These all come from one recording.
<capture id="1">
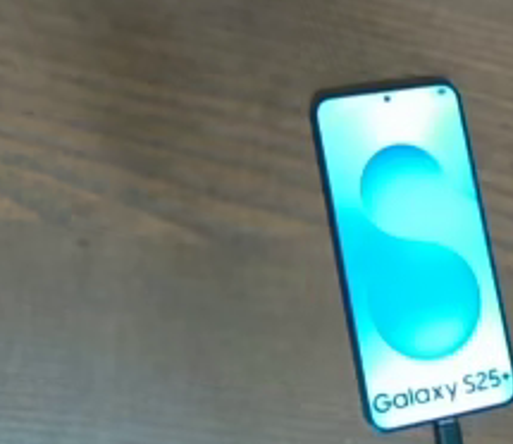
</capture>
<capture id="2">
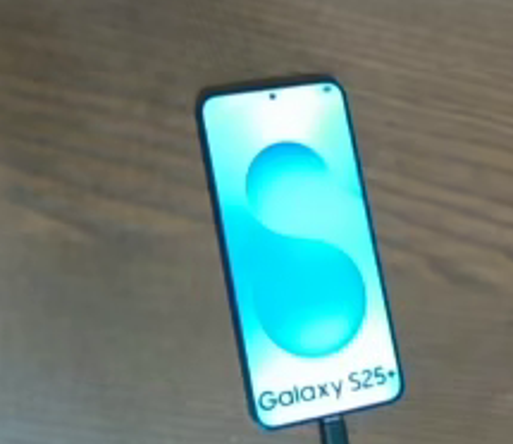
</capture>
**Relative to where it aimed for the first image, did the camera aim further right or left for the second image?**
Right.

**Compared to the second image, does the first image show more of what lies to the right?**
No.

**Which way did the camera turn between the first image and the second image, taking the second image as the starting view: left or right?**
Left.

